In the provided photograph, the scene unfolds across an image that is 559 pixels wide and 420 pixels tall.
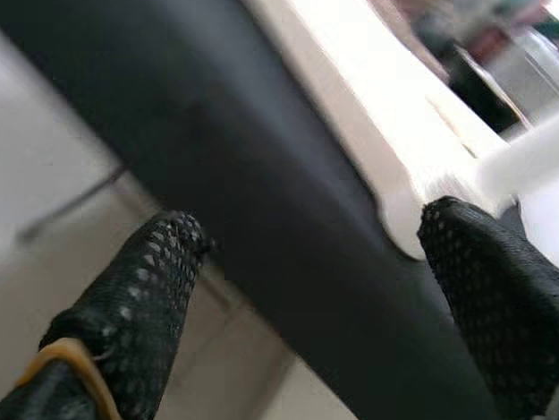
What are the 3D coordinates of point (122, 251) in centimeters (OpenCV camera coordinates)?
(-3.3, 0.9, 7.6)

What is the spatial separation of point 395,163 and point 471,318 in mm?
222

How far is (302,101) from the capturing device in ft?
1.09

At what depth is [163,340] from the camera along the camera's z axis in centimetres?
7.1

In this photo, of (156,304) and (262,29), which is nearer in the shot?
(156,304)

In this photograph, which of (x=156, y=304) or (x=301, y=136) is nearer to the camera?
(x=156, y=304)

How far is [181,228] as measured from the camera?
88mm

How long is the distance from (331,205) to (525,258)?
0.21 meters

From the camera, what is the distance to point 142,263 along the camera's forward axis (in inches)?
2.78

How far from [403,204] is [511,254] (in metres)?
0.21

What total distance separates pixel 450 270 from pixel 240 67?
0.821 feet

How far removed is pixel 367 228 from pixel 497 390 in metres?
0.21

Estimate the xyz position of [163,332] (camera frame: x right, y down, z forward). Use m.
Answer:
(-0.023, 0.024, 0.071)

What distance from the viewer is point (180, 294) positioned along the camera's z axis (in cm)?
8.1

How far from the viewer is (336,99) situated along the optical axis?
0.32 meters

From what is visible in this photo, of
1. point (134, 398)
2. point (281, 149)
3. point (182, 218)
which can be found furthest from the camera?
point (281, 149)

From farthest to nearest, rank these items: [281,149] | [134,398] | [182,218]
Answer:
[281,149] > [182,218] > [134,398]

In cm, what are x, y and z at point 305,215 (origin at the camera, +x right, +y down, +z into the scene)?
(1.9, 0.4, 27.6)

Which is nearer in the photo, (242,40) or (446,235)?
(446,235)

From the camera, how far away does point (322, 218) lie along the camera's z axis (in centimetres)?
27.7

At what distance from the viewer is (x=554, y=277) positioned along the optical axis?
0.06 meters

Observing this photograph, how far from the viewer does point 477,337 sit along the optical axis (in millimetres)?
73
